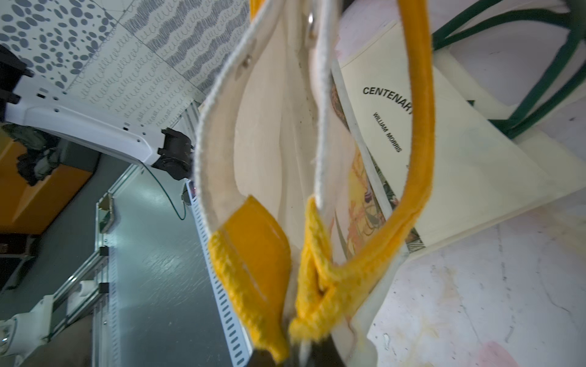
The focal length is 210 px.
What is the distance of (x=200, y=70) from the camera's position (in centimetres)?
67.2

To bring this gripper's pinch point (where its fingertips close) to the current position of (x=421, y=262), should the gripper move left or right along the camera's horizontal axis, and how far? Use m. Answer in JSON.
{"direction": "right", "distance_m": 0.186}

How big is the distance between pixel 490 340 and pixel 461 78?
1.133 ft

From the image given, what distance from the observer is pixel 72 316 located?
642mm

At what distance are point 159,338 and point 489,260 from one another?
65.0cm

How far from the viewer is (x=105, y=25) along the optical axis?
50.2cm

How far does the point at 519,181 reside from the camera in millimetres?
262

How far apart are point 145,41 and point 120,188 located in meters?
0.52

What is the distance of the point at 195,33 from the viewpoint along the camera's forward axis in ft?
1.96

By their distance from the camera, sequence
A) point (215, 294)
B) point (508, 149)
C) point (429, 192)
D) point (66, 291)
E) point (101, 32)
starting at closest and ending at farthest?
point (429, 192), point (508, 149), point (215, 294), point (101, 32), point (66, 291)

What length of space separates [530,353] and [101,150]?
68.6 cm

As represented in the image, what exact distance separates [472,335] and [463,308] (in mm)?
27

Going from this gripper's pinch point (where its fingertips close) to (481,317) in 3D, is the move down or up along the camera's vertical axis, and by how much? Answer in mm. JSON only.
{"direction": "down", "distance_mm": 105}

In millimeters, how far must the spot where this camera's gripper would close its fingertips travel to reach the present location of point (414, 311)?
276

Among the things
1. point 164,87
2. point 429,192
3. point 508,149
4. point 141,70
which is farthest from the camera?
point 164,87

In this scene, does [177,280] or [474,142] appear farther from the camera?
[177,280]

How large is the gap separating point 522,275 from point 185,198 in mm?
672

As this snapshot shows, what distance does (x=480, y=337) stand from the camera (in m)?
0.24

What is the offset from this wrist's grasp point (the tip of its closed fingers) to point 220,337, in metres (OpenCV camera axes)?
(-0.140, 0.242, 0.312)

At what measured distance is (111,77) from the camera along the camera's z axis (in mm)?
575

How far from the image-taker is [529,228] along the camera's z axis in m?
0.25

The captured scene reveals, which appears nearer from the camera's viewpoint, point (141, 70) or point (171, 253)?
point (171, 253)

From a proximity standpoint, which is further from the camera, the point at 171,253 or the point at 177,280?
the point at 171,253

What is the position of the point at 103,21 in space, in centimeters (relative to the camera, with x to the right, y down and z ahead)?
(-45.3, -35.7, 49.6)

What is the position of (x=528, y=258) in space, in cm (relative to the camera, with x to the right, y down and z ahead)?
(28.4, 8.8, 24.3)

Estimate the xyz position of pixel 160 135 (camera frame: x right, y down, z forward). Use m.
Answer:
(-0.278, -0.087, 0.439)

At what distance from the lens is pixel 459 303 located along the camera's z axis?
261 millimetres
